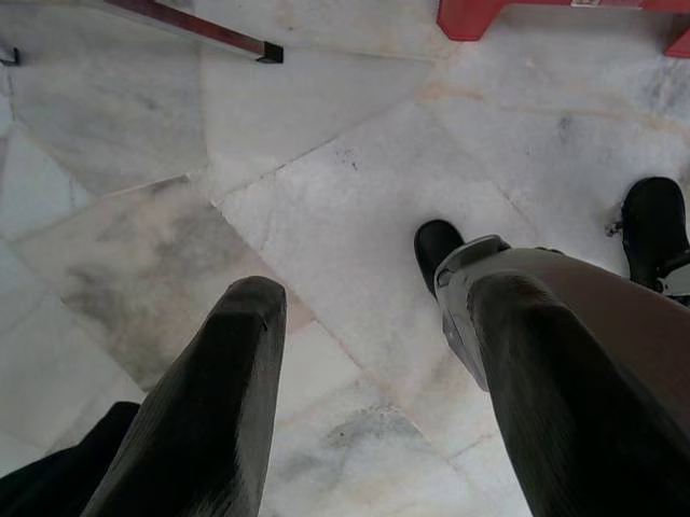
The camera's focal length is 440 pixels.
the point at (473, 40)-the point at (98, 223) closer to camera ... the point at (473, 40)
the point at (589, 347)-the point at (79, 204) closer to camera ... the point at (589, 347)
the point at (165, 275) distance to camera ... 66.5 centimeters
